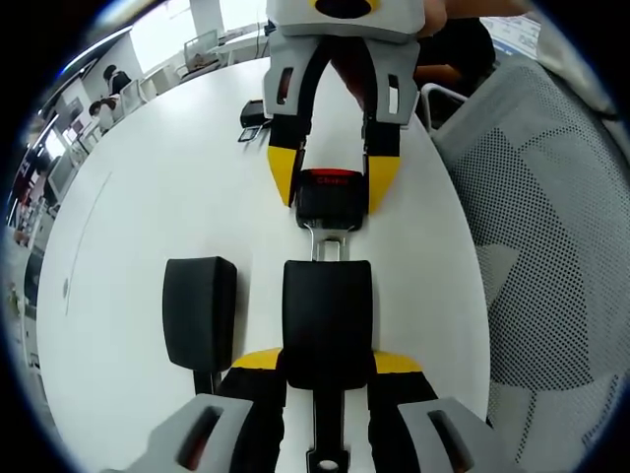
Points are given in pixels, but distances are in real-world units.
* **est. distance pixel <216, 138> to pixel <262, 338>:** 10 inches
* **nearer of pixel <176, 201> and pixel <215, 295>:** Pixel <215, 295>
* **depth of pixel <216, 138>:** 9 inches
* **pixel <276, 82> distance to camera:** 4 inches
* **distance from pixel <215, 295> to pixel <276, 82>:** 6 inches
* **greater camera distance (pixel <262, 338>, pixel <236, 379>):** Pixel <262, 338>
